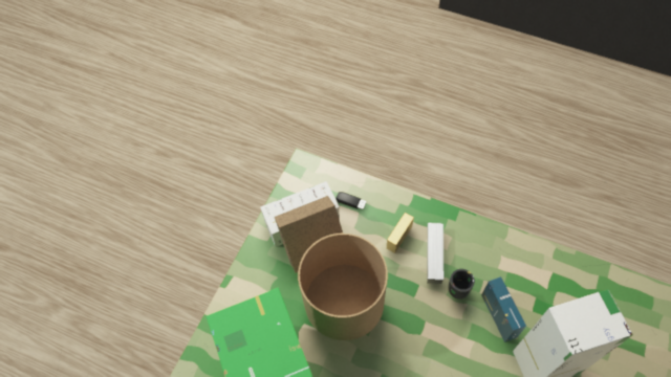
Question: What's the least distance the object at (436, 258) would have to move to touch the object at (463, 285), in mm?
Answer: 9

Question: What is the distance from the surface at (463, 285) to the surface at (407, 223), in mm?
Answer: 126

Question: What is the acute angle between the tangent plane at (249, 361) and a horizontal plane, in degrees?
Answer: 0

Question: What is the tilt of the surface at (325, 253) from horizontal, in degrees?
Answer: 90

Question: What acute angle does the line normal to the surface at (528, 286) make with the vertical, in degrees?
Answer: 0

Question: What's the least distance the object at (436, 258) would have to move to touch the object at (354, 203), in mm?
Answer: 107

